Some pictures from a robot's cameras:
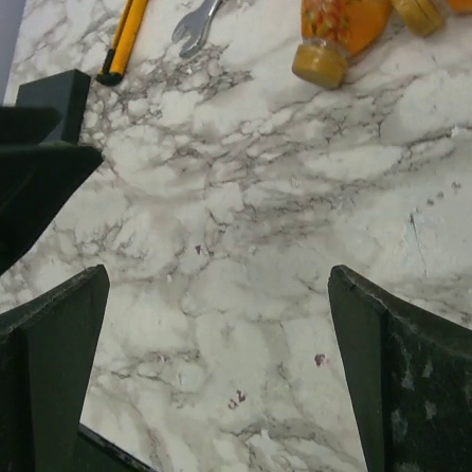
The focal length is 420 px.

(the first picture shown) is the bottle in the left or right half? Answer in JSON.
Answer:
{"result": "right"}
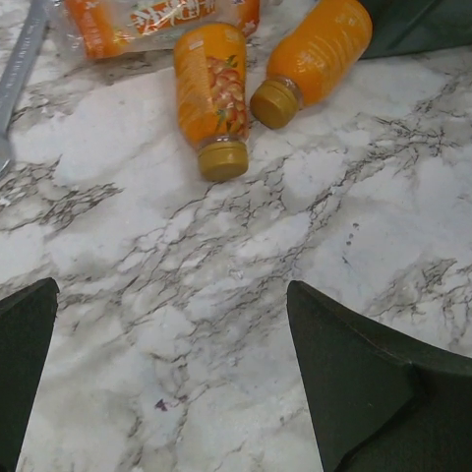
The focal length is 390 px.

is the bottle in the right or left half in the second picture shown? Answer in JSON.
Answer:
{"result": "right"}
